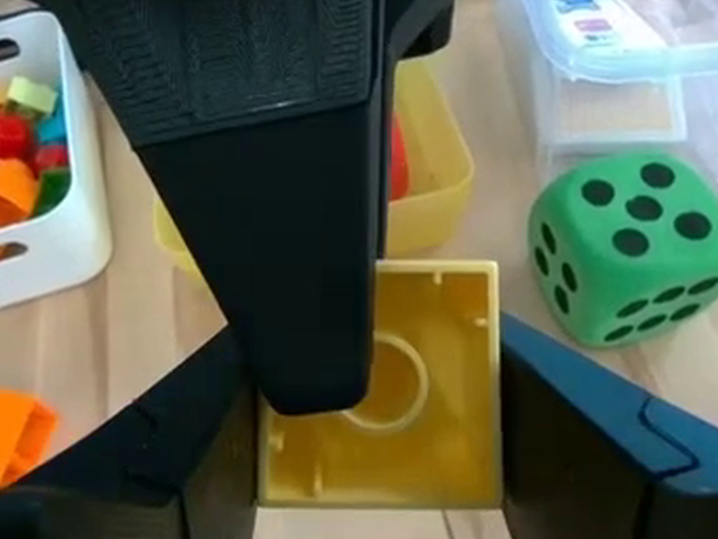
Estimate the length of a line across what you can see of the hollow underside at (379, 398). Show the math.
Actual span ~ 3.0 cm
Endpoints: (379, 266), (379, 506)
Apparent span = 506 - 266 = 240 px
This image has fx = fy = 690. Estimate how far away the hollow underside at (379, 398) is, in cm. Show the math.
Distance from the camera = focal length * actual span / apparent span = 690 * 3.0 / 240 = 8.6 cm
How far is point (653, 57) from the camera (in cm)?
30.9
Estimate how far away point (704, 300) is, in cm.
35.6
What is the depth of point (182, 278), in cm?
45.1
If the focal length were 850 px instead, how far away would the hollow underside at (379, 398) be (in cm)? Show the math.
Distance from the camera = focal length * actual span / apparent span = 850 * 3.0 / 240 = 10.6 cm
